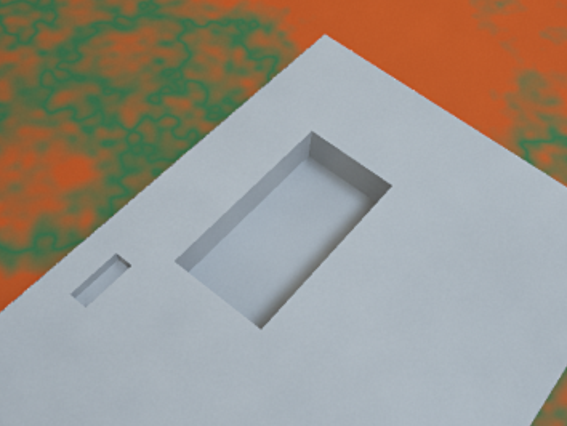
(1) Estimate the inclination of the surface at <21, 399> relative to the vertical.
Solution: 90 deg
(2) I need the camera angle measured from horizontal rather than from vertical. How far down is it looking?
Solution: 58 deg
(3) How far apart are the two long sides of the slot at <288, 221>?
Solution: 2.9 cm
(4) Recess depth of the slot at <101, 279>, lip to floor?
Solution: 0.4 cm
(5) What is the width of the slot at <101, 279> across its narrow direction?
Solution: 0.6 cm
